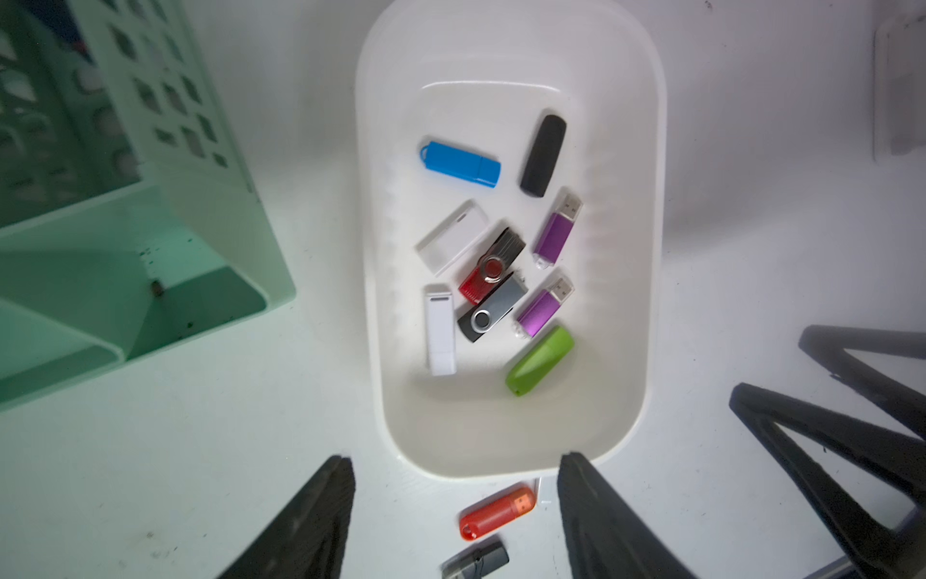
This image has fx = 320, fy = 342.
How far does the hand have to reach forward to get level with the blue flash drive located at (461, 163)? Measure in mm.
166 mm
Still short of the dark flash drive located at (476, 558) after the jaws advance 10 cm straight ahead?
No
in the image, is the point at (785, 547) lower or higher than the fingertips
Lower
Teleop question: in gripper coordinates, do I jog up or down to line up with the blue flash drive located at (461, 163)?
Up
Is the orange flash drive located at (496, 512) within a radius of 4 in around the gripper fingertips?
No
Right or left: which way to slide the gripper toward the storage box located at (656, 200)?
Right
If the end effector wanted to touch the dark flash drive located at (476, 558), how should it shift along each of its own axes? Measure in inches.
0.5 in to the right / 8.3 in down / 3.0 in forward
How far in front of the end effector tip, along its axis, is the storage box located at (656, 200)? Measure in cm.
12.2 cm
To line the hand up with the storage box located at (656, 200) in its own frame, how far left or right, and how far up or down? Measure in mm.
112 mm to the right / 45 mm up
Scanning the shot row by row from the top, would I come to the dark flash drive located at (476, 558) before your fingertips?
No
